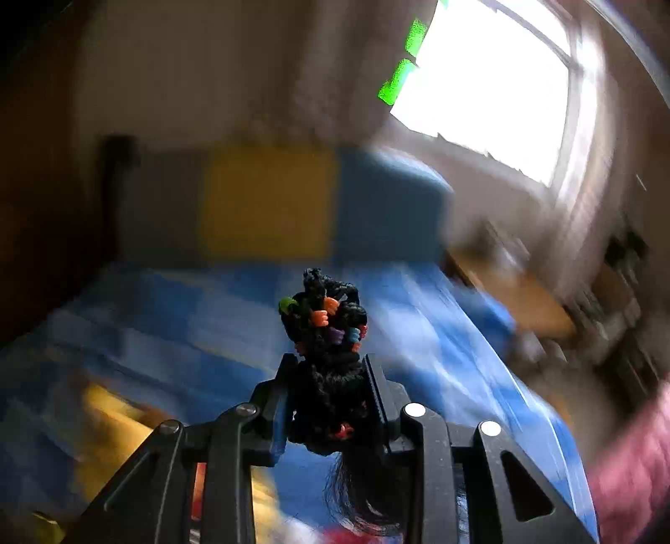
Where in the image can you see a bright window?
(494, 80)

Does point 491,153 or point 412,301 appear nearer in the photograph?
point 412,301

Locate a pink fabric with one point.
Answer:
(632, 469)

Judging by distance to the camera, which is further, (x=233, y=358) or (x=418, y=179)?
(x=418, y=179)

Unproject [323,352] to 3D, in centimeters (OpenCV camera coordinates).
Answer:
(-0.2, 2.4, 10.1)

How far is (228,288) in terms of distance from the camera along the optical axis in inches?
22.82

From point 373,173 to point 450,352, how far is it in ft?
1.733

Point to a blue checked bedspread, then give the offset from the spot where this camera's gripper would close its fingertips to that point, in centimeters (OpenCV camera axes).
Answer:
[189, 327], offset (-29.7, 3.7, 35.3)

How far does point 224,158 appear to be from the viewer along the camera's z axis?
63.6 centimetres

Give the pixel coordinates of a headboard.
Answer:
(293, 205)

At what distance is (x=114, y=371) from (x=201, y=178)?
22.59 inches

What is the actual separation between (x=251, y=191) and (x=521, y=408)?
0.920 meters

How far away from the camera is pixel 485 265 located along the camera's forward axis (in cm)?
99.6

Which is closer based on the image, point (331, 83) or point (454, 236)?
point (331, 83)

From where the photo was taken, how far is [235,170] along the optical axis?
649mm

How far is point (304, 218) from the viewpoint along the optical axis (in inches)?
27.77

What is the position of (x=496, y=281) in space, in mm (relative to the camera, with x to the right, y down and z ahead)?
(681, -45, 892)

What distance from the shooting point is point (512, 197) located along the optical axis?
0.970m

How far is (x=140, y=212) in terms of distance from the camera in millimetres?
652

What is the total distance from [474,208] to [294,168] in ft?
2.759

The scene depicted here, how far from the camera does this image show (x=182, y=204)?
0.661 metres
